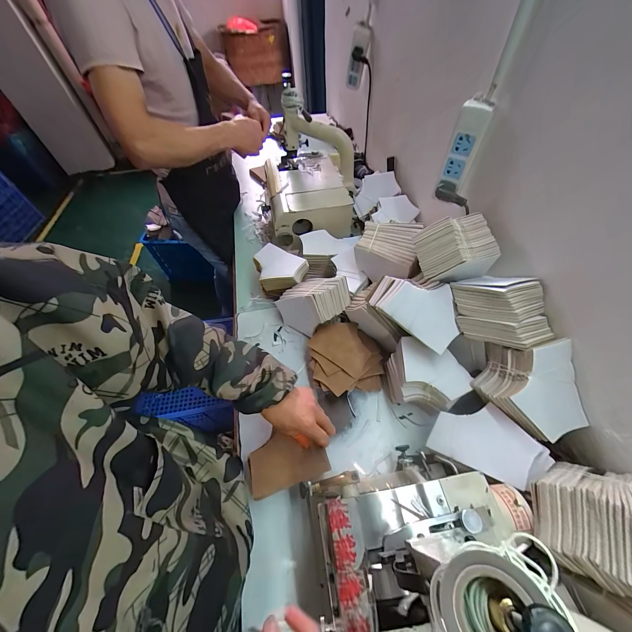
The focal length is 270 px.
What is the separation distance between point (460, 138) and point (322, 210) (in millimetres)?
341

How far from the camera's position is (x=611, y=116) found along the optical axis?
0.372 metres

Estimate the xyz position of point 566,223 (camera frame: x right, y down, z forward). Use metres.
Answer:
(0.435, -0.160, 0.465)

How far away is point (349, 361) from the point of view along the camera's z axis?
0.549 m

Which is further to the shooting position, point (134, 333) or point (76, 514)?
point (134, 333)

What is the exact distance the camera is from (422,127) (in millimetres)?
923

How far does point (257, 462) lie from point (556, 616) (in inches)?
16.08

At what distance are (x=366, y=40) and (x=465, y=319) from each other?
3.037 ft

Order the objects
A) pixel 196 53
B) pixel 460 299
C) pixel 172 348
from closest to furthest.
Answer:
pixel 172 348, pixel 460 299, pixel 196 53

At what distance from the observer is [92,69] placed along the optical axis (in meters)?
0.510

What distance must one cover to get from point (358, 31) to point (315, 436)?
43.53 inches

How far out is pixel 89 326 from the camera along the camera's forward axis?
241 mm

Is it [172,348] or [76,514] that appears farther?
[172,348]

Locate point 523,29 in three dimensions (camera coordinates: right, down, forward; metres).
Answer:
(0.290, -0.401, 0.376)

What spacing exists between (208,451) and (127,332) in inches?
8.49

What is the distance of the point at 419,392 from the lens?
0.490 m

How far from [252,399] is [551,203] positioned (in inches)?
23.49

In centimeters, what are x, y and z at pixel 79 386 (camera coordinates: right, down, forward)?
(-19.3, 5.8, 21.9)

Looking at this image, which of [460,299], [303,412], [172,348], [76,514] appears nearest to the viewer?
[76,514]

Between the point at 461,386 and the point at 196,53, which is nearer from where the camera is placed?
the point at 461,386

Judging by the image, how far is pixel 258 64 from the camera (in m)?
1.935

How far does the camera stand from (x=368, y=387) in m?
0.556

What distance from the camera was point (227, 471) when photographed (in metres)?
0.388
